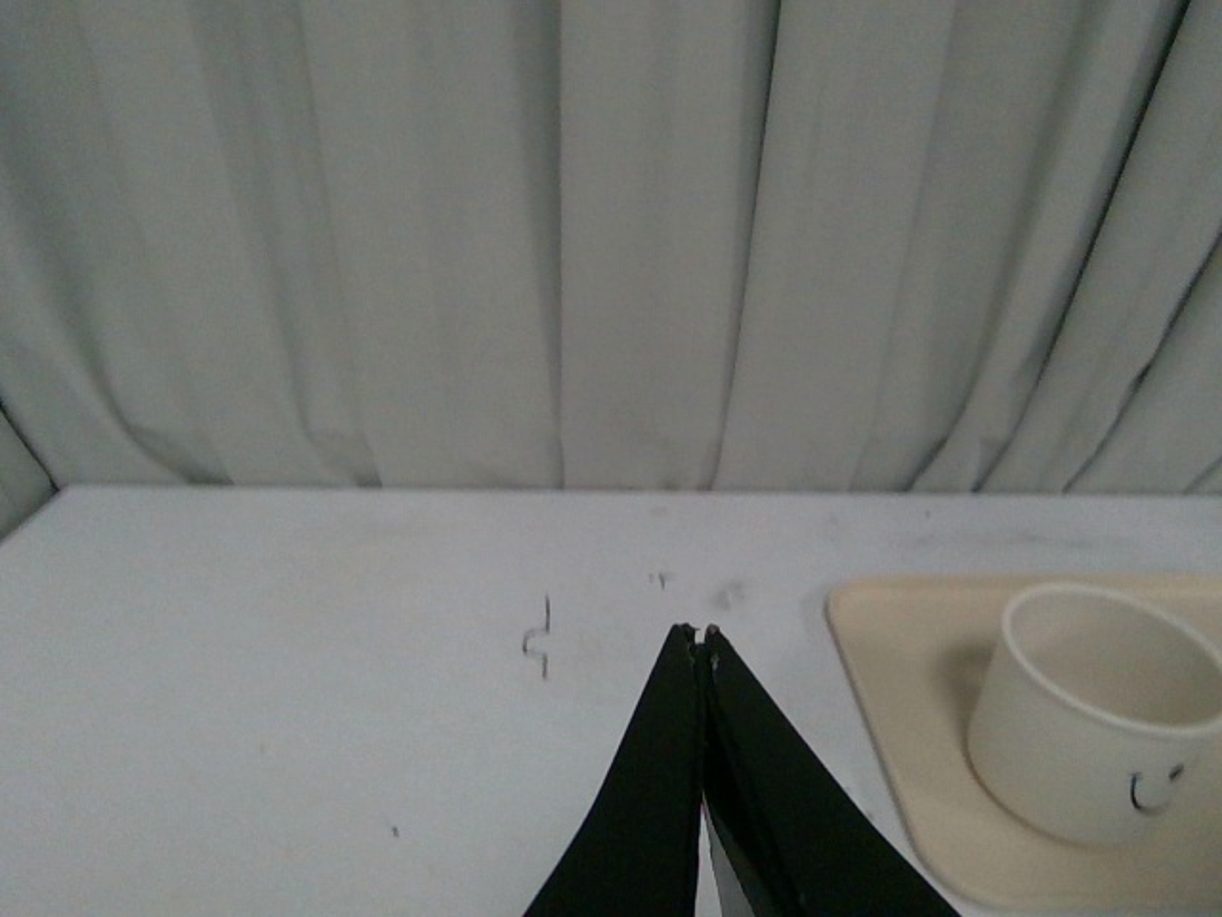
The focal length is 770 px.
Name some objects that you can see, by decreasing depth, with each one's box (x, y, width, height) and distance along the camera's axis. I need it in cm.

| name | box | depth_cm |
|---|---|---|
| white curtain | [0, 0, 1222, 495] | 49.7 |
| beige tray | [829, 577, 393, 336] | 45.8 |
| white cup | [968, 583, 254, 261] | 36.0 |

